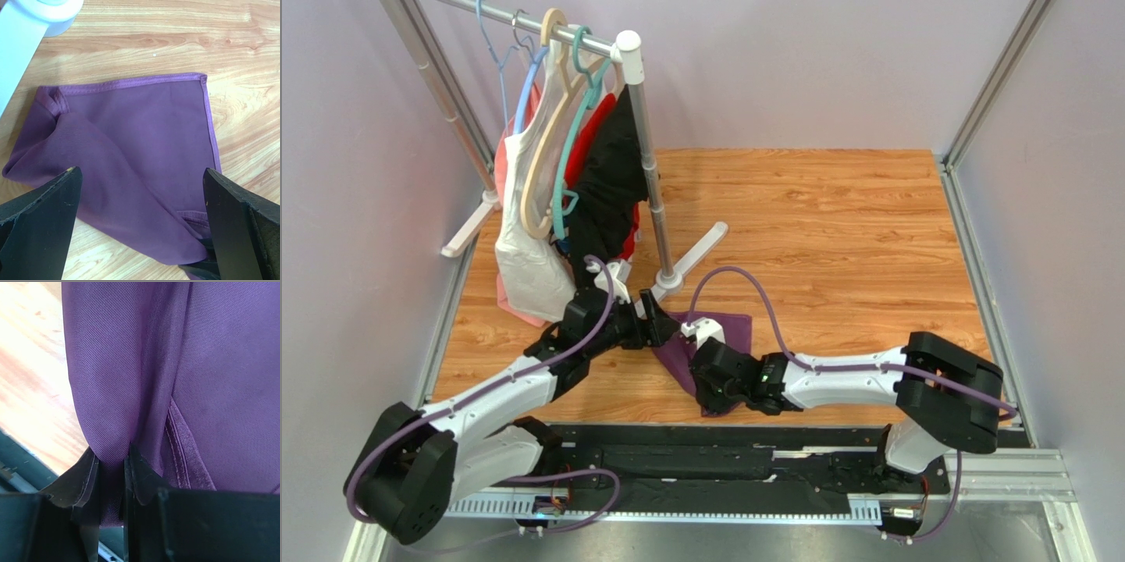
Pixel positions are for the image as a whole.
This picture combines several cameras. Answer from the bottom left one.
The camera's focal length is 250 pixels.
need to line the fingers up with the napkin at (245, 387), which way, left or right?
right
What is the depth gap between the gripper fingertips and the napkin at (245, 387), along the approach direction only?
0.015m
